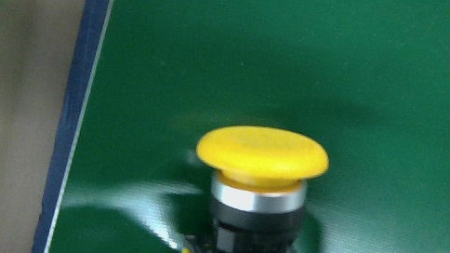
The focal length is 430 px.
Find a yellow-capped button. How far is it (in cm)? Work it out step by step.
Position in the image: (268, 158)
Endpoints: (198, 155), (328, 161)
Size in the image = sqrt((328 - 198)^2 + (161 - 155)^2) = 130 px
True size: about 3.9 cm
Distance = focal length * true size / size in the image = 430 * 3.9 / 130 = 12.9 cm
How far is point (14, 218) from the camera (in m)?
0.202
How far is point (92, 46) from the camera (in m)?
0.196
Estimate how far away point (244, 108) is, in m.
0.144
